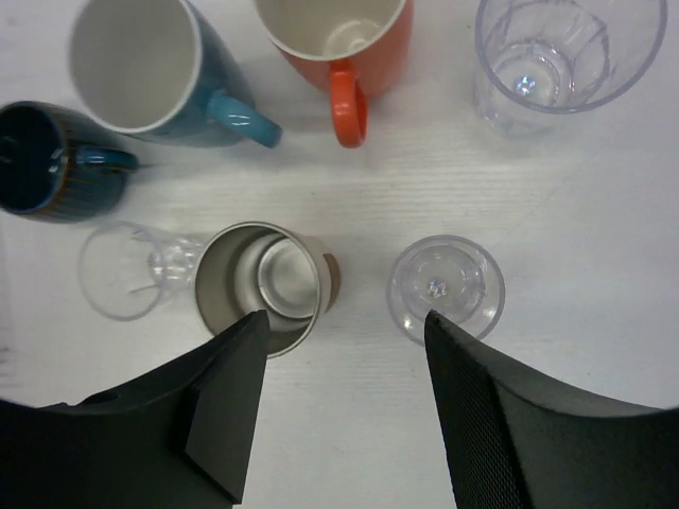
If the photo were rotated 360 degrees, which side would the cup end up on, left or right?
left
To measure how far the dark-blue mug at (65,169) is from the gripper, holding the tape's zero end at the gripper, which way would the tape run as seen from the camera, right or left?
left
If something struck the cup on its right as seen in the photo, would the cup move toward the edge or the middle of the frame?
the edge
From the wrist camera's view, on which side of the gripper, left or right, could another object sit while sharing the dark-blue mug's side?
left
